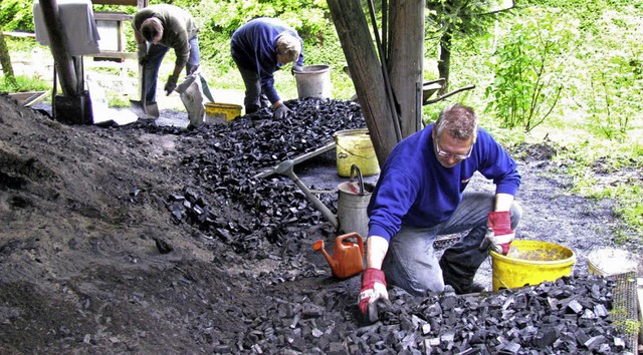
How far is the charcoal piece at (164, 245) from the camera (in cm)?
445.3
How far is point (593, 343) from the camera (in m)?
3.100
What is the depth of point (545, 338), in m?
3.154
